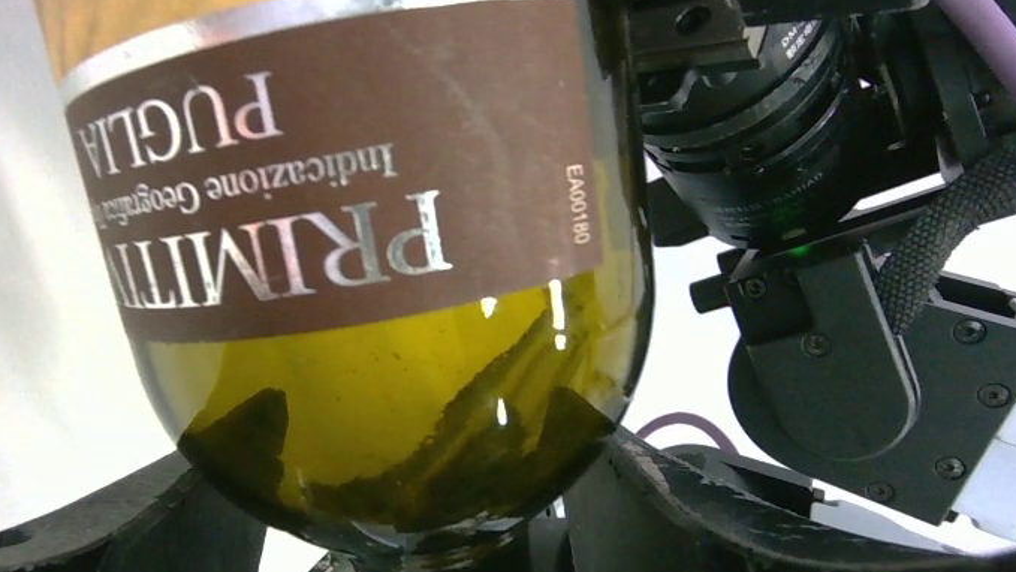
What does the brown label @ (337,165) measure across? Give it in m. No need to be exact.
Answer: 0.03
